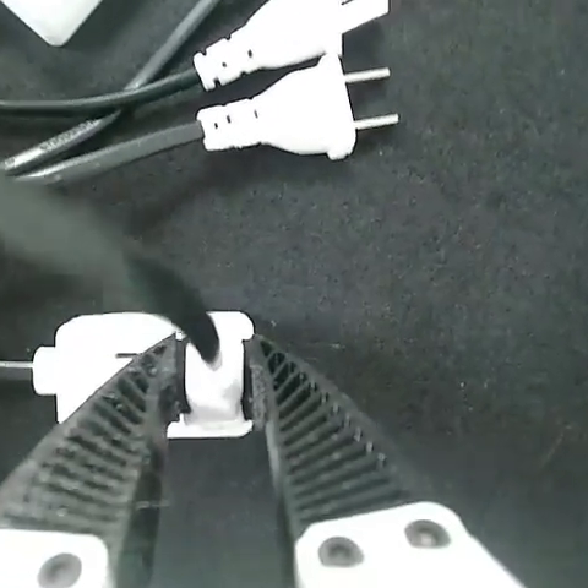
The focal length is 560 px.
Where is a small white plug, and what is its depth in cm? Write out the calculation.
Location: (301, 116)
Opposite edges: (283, 78), (316, 153)
Size in the image = √((316 - 283)² + (153 - 78)²) = 82 px
Actual size ≈ 2.0 cm
Distance from the camera = focal length × actual size / size in the image = 560 × 2.0 / 82 = 13.7 cm
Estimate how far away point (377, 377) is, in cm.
15.1
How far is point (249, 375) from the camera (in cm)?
12.2
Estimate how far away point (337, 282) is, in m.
0.150
